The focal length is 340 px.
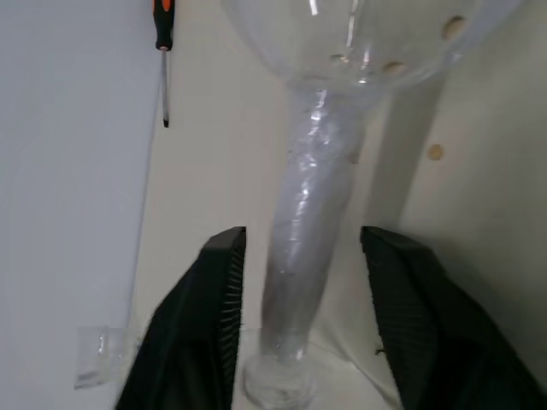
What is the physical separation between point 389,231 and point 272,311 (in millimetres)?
41

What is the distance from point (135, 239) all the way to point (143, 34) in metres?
0.292

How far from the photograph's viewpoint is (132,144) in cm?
47.7

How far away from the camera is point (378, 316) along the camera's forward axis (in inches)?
3.51

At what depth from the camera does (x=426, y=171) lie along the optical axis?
0.315ft

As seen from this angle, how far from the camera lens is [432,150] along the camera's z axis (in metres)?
0.095

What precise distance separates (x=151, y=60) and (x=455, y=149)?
439 millimetres

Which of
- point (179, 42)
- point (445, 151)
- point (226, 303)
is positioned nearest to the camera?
point (226, 303)

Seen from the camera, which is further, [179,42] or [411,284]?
[179,42]

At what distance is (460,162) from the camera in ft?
0.291

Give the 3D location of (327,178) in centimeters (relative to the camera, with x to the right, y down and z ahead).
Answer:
(1.7, -0.7, 9.6)

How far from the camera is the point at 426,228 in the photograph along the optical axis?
95 millimetres

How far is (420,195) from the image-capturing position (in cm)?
9.7

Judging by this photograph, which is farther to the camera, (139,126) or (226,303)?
(139,126)

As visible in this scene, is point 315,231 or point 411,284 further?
point 315,231

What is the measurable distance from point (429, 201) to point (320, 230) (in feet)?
0.103

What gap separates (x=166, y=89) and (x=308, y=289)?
396 millimetres

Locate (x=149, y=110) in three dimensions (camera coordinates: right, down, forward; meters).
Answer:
(-0.162, -0.127, 0.466)

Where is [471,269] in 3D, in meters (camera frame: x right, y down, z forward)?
(0.050, 0.016, 0.084)

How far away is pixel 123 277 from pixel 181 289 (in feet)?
1.749

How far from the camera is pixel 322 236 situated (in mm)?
96

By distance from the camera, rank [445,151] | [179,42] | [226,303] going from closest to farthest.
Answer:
[226,303] → [445,151] → [179,42]

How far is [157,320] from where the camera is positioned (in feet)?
0.219
